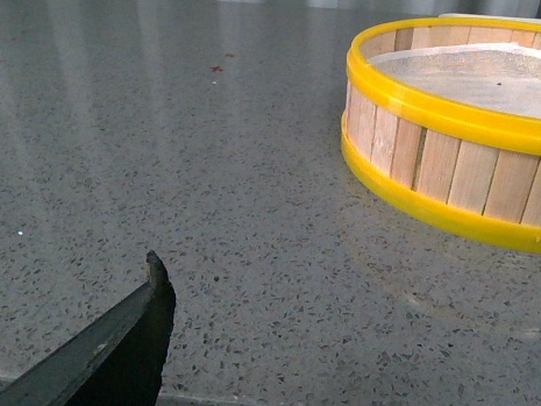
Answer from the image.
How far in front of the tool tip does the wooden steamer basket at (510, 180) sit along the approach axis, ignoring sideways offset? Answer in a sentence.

The remaining forward travel before the fingers are even with the wooden steamer basket at (510, 180) is 0.112 m.

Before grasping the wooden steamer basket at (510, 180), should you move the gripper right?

yes

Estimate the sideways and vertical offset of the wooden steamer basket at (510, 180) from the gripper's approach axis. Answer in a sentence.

Aligning the claw with the wooden steamer basket at (510, 180) in the end effector's frame takes 0.079 m right and 0.033 m down.

